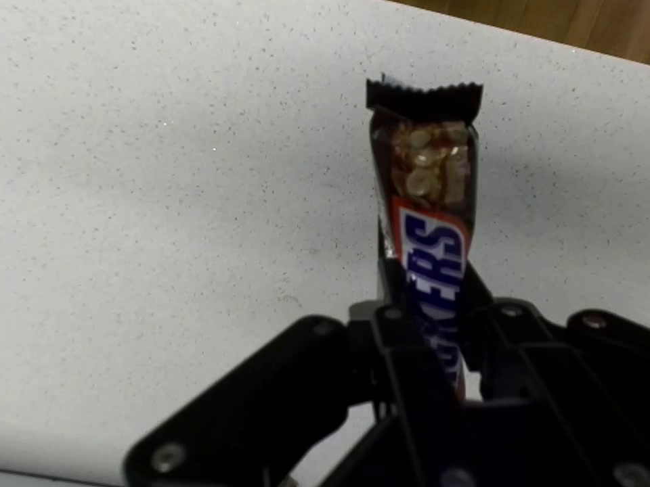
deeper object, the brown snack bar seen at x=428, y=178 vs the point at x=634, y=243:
point at x=634, y=243
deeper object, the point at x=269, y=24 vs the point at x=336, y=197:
point at x=336, y=197
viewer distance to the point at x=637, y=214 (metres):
0.46
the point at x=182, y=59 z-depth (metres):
0.41
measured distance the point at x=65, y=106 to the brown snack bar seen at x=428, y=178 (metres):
0.40
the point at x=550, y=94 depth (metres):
0.41
